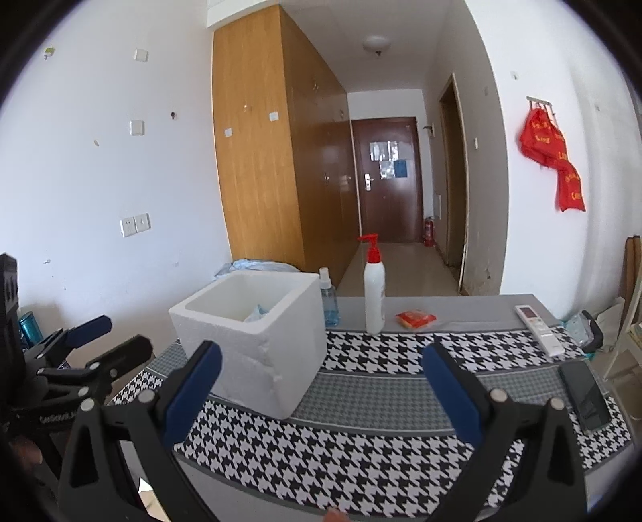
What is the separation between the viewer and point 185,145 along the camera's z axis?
4.003 feet

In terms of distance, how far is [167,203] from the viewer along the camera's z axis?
116.3 cm

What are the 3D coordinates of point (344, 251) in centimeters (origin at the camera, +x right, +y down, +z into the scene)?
(25.6, -24.8, 279.8)

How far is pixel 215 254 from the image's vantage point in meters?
1.596

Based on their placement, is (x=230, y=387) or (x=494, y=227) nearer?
(x=230, y=387)

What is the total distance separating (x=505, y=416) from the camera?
0.050 metres

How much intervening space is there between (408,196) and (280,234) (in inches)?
106.98

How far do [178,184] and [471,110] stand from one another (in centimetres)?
208.7

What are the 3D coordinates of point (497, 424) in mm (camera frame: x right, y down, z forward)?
(52, 45, 48)

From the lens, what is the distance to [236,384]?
30.7cm

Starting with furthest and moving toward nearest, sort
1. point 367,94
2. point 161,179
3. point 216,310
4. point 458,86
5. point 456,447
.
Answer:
1. point 367,94
2. point 458,86
3. point 161,179
4. point 216,310
5. point 456,447

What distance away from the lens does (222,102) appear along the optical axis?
1.338 meters

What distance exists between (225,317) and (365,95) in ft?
13.322

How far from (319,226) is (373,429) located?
1764 millimetres

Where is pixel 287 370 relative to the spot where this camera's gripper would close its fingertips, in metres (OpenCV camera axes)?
(-0.045, 0.089, 0.171)

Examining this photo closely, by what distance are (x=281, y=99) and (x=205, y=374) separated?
163.8cm

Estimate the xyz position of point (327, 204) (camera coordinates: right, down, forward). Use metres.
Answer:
(0.053, -0.614, 2.131)

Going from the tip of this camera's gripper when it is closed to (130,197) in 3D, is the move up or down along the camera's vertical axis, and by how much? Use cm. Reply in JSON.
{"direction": "up", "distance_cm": 41.3}

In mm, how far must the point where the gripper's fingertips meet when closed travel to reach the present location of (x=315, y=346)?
266

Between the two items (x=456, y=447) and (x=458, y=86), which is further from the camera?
(x=458, y=86)

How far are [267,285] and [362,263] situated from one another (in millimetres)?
2770

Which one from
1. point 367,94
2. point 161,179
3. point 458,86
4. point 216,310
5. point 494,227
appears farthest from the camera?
point 367,94

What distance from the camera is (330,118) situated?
2219 mm

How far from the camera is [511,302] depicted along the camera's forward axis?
0.499 metres

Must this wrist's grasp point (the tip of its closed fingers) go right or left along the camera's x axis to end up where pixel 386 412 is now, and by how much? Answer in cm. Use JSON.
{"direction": "right", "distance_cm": 9.1}

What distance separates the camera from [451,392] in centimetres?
7.5

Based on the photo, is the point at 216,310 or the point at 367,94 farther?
the point at 367,94
